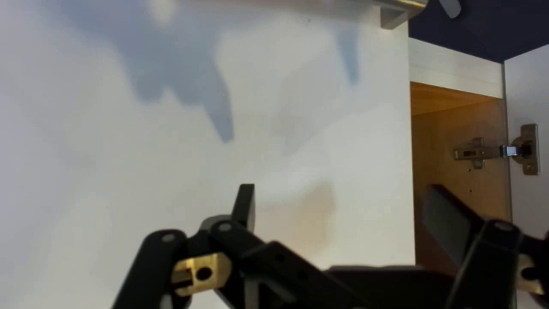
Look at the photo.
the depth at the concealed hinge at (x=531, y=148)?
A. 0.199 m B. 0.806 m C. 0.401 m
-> C.
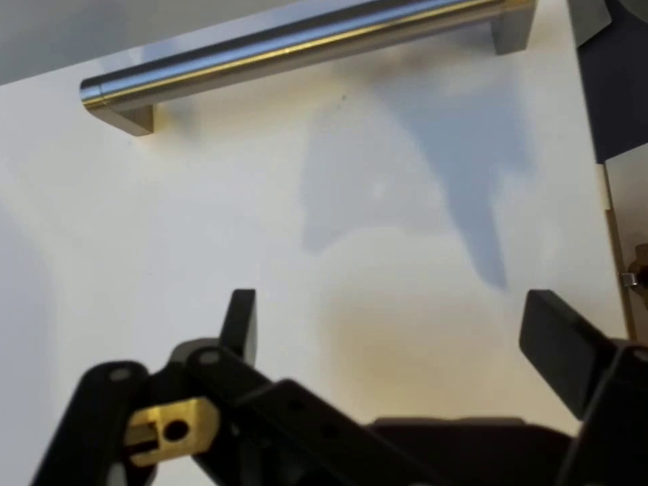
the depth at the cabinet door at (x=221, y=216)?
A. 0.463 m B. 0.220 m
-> B.
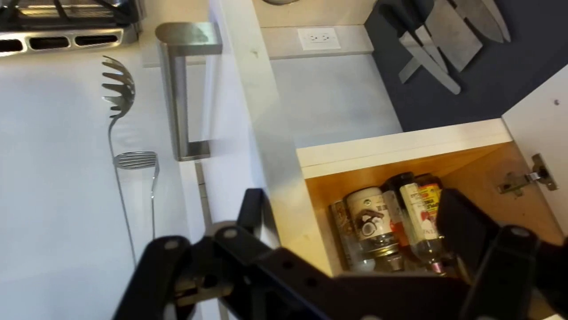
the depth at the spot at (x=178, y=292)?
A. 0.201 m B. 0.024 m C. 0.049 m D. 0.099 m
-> D.
